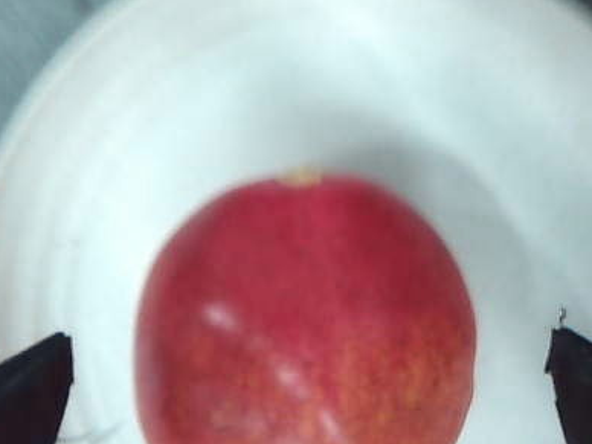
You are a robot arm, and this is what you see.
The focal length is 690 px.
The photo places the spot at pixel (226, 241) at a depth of 14 cm.
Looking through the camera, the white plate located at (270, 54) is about 21 cm away.
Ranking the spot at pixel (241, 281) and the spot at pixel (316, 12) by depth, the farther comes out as the spot at pixel (316, 12).
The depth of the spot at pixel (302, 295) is 13 cm.
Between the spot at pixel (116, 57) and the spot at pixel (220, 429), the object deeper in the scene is the spot at pixel (116, 57).
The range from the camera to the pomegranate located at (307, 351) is 13 cm.
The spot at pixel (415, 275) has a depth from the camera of 14 cm.
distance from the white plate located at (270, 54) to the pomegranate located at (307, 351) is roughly 11 cm
